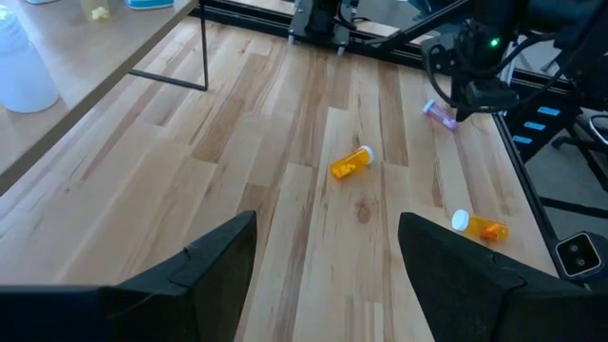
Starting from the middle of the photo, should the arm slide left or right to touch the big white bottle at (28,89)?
left
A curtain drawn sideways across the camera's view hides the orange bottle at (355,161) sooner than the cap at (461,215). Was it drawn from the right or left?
left
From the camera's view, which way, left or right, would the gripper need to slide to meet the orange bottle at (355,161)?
right
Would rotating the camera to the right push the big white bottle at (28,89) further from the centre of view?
yes
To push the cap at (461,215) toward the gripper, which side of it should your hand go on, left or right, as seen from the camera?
right
